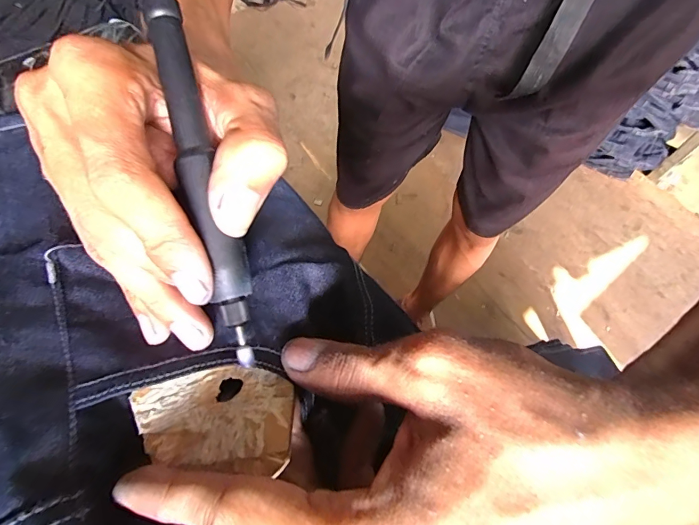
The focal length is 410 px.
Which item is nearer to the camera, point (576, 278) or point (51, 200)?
point (51, 200)

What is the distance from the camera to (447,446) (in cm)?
11.3

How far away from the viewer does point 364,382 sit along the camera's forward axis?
143mm

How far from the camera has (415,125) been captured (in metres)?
0.57

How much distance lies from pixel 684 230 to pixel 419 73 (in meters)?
1.44

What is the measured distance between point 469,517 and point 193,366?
4.63 inches

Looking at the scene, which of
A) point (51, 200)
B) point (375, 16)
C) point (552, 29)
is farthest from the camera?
point (375, 16)

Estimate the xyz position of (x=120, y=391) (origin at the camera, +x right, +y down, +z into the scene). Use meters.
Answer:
(-0.091, 0.051, 0.162)

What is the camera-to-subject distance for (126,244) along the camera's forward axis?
5.80 inches

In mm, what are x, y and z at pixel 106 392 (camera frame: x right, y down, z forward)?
(-96, 51, 161)

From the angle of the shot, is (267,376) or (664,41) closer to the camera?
(267,376)

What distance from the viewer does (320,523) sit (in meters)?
0.11

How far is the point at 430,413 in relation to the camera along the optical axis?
12.3cm

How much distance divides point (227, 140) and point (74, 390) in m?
0.12

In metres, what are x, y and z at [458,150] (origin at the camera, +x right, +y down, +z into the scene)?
(0.377, -0.387, 1.426)

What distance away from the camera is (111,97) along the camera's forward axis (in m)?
0.14

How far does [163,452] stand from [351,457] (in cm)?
7.1

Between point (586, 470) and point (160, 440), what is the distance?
0.14 meters

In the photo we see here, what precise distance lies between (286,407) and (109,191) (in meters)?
0.10

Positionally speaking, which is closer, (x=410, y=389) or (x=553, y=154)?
(x=410, y=389)

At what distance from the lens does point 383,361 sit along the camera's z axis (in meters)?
0.14

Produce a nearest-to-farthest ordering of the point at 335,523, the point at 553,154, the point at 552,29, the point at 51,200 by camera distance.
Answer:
1. the point at 335,523
2. the point at 51,200
3. the point at 552,29
4. the point at 553,154

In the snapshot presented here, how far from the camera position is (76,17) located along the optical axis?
154.4 centimetres
